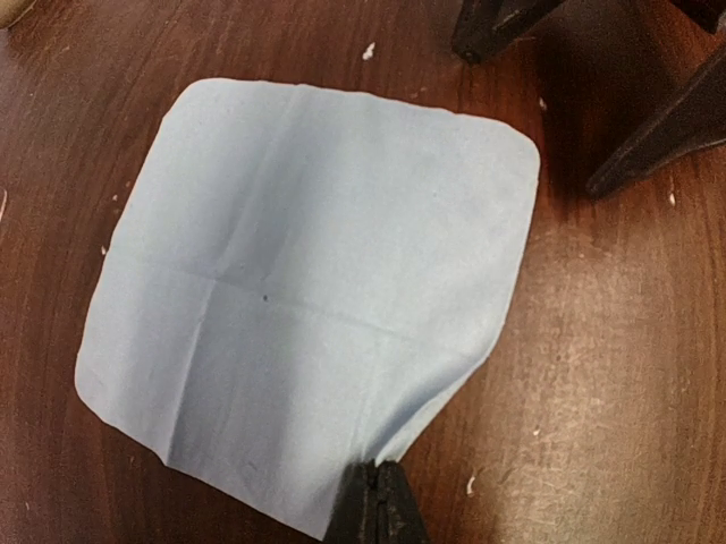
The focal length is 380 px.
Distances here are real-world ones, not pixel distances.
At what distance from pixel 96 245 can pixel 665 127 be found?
18.6 centimetres

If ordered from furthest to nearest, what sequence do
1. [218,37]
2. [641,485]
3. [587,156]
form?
1. [218,37]
2. [587,156]
3. [641,485]

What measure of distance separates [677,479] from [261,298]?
14.4 centimetres

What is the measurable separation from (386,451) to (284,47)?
0.148 metres

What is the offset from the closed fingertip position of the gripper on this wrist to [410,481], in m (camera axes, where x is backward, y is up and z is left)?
(-0.002, -0.001, -0.009)

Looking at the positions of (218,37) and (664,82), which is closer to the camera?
(664,82)

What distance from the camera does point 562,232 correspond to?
102mm

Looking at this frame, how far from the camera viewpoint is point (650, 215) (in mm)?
100

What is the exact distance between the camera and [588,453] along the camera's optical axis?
0.089m

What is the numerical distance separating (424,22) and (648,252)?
115mm

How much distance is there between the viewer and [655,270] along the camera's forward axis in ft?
0.316

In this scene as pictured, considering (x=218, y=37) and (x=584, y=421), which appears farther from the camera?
(x=218, y=37)

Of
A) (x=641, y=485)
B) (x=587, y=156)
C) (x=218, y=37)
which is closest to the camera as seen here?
(x=641, y=485)

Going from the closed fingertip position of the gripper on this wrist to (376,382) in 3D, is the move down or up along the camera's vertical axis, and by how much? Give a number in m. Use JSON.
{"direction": "up", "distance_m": 0.026}

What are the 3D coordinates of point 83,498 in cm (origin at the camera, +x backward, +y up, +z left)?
(-10.4, -8.5, 11.4)

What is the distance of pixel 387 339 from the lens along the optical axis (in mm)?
102

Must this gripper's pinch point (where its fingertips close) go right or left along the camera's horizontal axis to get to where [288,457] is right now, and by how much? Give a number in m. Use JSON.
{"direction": "left", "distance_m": 0.025}

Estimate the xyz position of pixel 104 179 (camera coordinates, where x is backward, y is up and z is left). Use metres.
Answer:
(-0.128, 0.043, 0.112)

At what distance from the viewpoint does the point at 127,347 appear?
0.112 meters

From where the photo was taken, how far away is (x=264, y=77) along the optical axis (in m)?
0.126

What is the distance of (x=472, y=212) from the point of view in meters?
0.107

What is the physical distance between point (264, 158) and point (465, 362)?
8.9 cm

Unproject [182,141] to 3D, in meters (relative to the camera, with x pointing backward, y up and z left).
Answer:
(-0.125, 0.054, 0.072)

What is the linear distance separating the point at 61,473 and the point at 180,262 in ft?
0.349

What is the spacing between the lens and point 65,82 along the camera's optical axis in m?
0.151

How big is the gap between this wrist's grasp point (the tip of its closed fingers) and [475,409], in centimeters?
3.3
